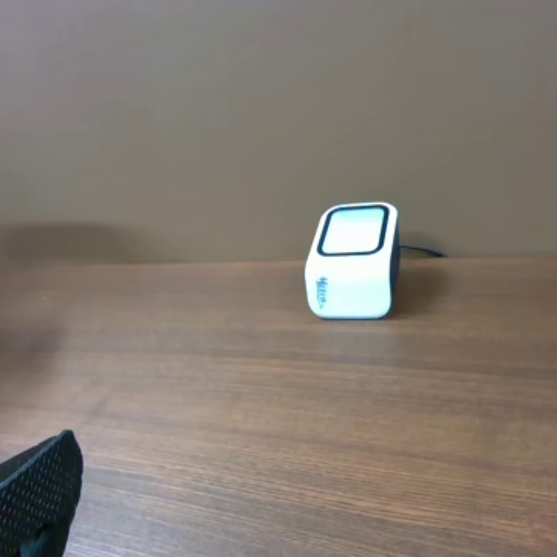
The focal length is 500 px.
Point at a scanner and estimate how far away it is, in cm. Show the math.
Pixel: (351, 262)
Opposite edges: (307, 260), (398, 260)
Apparent size = 398 − 307 = 91 px
Actual size ≈ 9.4 cm
Distance from the camera = focal length × actual size / apparent size = 500 × 9.4 / 91 = 51.6 cm
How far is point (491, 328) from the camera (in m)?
0.47
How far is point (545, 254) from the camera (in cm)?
58.9
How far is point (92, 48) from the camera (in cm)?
65.3
